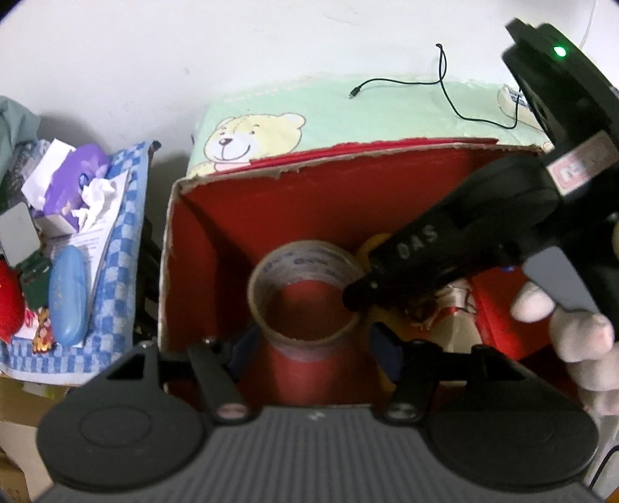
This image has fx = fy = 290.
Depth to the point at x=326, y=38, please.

15.5in

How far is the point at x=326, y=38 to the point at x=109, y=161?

17.4in

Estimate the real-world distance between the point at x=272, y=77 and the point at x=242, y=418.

21.6in

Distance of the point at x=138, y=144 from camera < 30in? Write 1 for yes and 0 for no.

1

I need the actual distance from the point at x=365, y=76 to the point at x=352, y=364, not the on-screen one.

19.5in

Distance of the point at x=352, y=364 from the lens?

8.5in

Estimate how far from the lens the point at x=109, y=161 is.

15.6in

